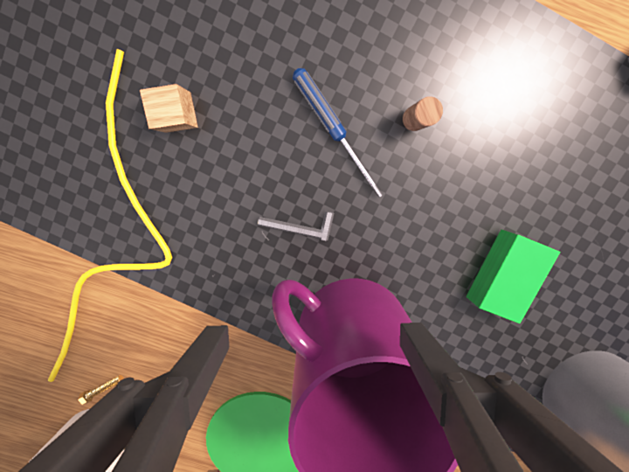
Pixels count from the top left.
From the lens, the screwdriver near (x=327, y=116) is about 233mm away.
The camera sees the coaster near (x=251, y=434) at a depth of 295mm.
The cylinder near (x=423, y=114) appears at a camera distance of 213mm.
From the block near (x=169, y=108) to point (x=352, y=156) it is 129mm.
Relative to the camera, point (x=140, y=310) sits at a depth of 275mm.
